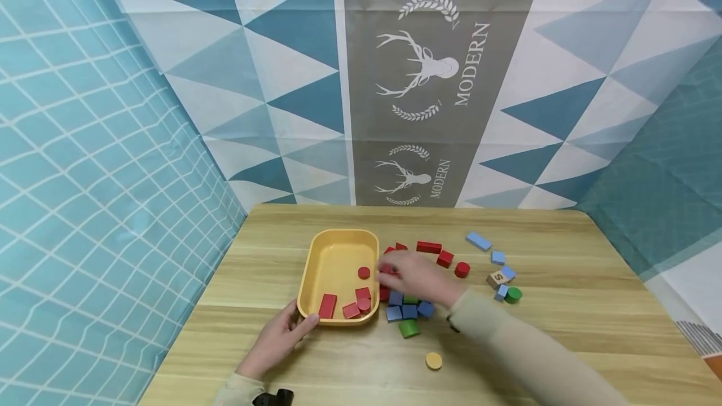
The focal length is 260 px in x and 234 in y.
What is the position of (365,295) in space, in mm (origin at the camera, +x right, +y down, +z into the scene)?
(-5, 227, 574)

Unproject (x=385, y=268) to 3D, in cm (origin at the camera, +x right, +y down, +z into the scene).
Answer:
(3.3, 13.6, 48.3)

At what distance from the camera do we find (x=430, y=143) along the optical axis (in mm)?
622

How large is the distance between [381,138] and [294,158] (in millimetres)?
236

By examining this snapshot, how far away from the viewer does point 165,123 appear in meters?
0.524

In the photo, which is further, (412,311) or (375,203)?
(375,203)

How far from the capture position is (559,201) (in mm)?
743

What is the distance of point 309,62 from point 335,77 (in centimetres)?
5.6

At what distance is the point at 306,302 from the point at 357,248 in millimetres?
176

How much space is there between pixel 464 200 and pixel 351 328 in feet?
1.580

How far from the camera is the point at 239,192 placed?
77.4cm

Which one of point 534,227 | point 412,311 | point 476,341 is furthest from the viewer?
point 534,227

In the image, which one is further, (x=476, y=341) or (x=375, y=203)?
(x=375, y=203)

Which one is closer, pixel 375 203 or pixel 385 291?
pixel 385 291

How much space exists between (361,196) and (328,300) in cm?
34.0

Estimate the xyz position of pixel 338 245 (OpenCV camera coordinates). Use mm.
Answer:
(-70, 119, 651)

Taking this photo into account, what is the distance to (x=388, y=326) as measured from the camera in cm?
53.9

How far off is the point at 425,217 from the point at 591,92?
1.524 feet

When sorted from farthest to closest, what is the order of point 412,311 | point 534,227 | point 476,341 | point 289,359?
point 534,227 > point 412,311 > point 289,359 > point 476,341

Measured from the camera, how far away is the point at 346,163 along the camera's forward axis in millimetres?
686

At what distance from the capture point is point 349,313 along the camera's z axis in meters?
0.537

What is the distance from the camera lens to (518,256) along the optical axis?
646 millimetres

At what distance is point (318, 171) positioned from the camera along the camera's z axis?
70.3 centimetres
